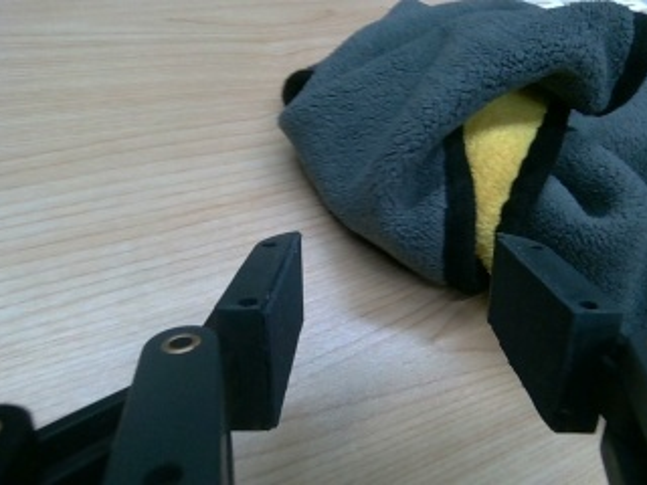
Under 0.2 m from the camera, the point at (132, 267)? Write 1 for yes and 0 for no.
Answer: 1
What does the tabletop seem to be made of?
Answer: It seems to be made of light wood or a wood-look laminate.
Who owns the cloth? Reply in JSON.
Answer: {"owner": null, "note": "can't tell from the photo"}
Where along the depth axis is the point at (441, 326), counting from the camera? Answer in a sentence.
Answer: The image puts the point at (441, 326) at a depth of 0.147 m.
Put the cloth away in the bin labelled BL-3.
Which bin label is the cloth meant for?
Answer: Bin BL-3
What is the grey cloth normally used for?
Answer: A cloth like this is normally used for wiping, cleaning or drying things.
